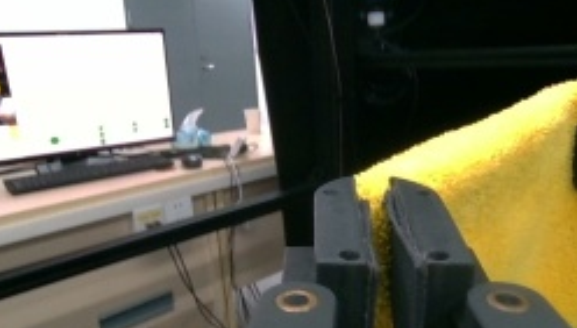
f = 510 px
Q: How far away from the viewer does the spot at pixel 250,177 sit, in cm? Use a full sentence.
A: Seen from the camera, the spot at pixel 250,177 lies at a depth of 157.1 centimeters.
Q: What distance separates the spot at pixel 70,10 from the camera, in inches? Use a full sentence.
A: In this image, the depth of the spot at pixel 70,10 is roughly 152.7 inches.
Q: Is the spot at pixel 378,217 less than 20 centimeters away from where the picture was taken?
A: yes
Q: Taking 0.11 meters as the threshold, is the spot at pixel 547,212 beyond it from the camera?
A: yes
